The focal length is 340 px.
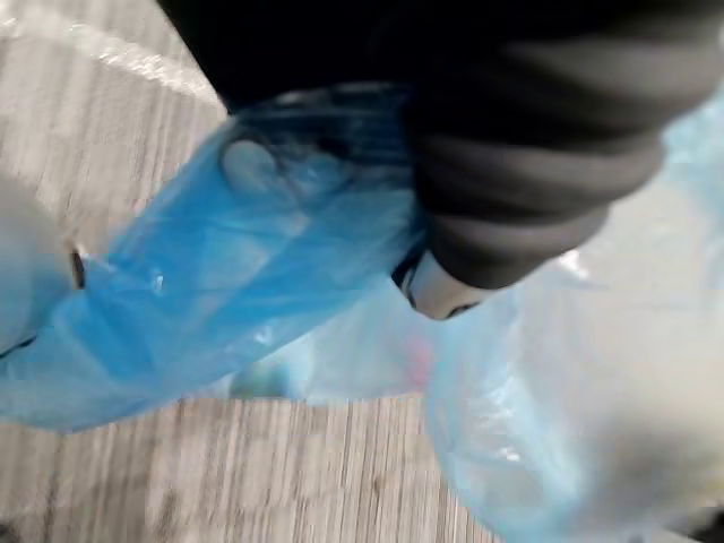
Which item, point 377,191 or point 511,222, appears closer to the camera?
point 511,222

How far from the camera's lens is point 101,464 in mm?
447

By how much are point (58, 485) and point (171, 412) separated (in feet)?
0.468

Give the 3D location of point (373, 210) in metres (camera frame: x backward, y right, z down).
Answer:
(-0.097, 0.000, -0.020)

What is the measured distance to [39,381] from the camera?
0.135 meters

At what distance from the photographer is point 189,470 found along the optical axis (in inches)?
19.99

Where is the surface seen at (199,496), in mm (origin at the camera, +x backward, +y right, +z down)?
(-514, -263, 325)

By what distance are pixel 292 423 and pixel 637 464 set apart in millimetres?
531

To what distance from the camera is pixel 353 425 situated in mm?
698

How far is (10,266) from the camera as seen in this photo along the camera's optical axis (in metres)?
0.115

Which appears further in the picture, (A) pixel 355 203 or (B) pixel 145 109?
(B) pixel 145 109

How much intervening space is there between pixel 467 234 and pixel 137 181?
578 millimetres

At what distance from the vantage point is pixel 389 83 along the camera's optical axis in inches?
2.66

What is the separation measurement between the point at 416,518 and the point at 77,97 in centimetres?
99.4

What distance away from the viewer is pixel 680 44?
0.039 metres

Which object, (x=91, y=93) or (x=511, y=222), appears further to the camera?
(x=91, y=93)

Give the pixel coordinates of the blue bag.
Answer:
(227,282)

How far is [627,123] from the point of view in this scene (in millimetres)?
46
